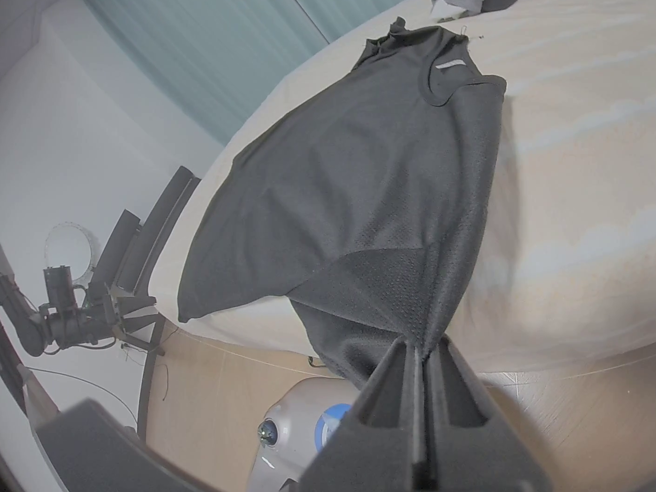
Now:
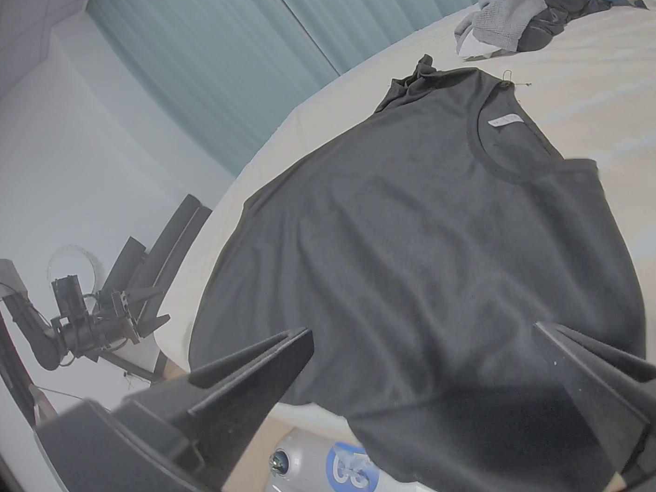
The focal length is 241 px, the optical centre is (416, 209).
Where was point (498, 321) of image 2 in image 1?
[408, 202]
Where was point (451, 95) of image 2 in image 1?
[415, 50]
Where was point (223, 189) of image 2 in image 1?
[213, 158]
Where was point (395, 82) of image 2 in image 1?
[369, 42]
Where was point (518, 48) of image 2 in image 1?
[482, 9]
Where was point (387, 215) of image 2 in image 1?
[345, 145]
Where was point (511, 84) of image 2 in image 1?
[465, 38]
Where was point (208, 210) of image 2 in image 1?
[198, 179]
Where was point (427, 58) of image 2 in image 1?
[400, 20]
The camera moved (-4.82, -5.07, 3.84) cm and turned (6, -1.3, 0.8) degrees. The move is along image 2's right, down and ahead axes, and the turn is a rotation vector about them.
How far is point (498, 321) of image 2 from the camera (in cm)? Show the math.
In image 1: (408, 202)
Lens distortion: too large to triangulate
Depth ≈ 12.5 cm
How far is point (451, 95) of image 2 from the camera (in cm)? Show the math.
In image 1: (415, 50)
Lens distortion: too large to triangulate
Depth ≈ 33.1 cm
